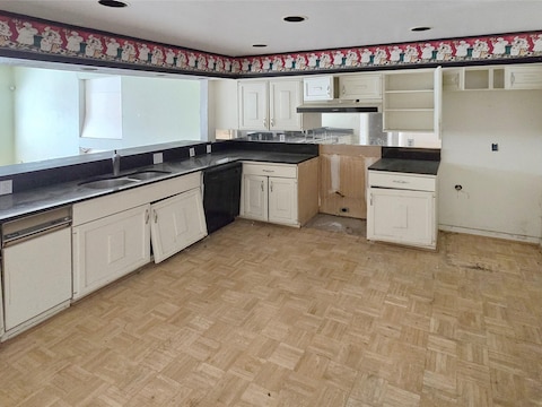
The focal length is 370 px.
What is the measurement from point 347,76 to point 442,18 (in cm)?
157

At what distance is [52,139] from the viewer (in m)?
7.45

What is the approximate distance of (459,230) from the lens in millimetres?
4419

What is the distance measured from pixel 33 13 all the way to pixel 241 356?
2.88 m

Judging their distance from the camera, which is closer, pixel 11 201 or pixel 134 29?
pixel 11 201

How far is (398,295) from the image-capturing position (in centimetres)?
297

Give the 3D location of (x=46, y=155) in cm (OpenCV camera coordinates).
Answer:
(-434, -94, 756)

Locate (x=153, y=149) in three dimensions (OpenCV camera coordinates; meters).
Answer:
(-1.40, -0.64, 4.56)

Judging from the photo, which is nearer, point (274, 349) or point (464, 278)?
point (274, 349)

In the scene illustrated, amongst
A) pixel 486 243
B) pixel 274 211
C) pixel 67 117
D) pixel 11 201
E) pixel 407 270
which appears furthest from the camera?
pixel 67 117

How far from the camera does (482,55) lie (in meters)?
3.71

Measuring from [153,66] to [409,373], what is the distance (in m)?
3.79

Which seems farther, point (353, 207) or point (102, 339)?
point (353, 207)

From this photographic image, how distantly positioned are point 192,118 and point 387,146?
2942 millimetres

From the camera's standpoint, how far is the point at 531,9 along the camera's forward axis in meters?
2.72

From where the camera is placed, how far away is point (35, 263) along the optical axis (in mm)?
2590

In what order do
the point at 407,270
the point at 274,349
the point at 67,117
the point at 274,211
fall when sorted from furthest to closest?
the point at 67,117
the point at 274,211
the point at 407,270
the point at 274,349

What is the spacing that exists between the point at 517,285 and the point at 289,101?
338cm

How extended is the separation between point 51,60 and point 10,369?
2.29 meters

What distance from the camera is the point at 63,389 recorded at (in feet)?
6.77

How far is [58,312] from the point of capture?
2.83 m

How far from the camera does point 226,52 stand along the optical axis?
4873 mm

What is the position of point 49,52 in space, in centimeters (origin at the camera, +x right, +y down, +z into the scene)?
(-177, -121, 311)
